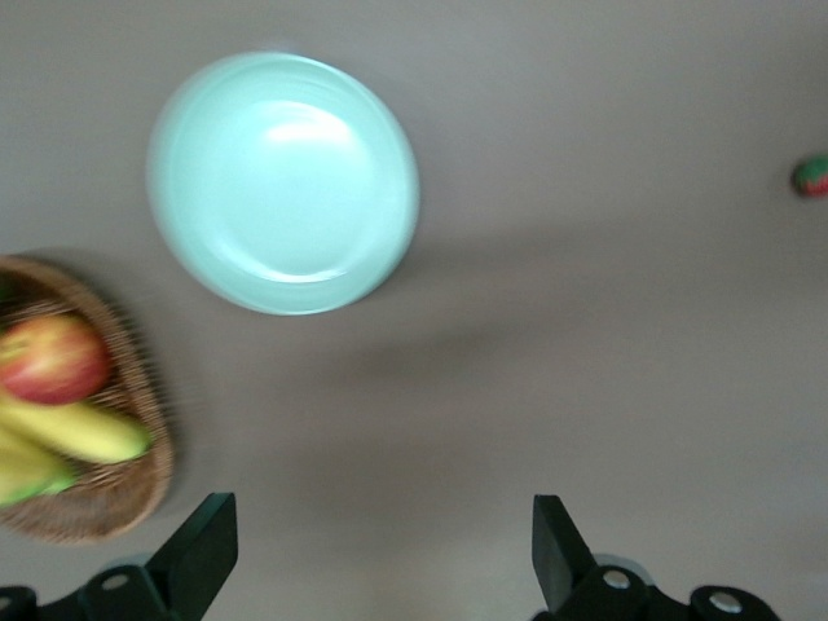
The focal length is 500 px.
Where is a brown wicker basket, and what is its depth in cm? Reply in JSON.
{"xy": [113, 498], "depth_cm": 48.2}
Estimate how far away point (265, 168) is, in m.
0.402
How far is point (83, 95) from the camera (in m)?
0.389
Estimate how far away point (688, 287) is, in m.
0.442
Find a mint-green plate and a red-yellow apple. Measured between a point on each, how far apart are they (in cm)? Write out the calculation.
Mint-green plate: pixel (282, 168), depth ≈ 40.2 cm
Red-yellow apple: pixel (56, 362), depth ≈ 38.9 cm
Offset in the image plane ≈ 23.3 cm
Depth offset = 40.2 - 38.9 = 1.3 cm
Straight-line distance = √(offset in the image plane² + depth offset²) = √(23.3² + 1.3²) = 23.3 cm
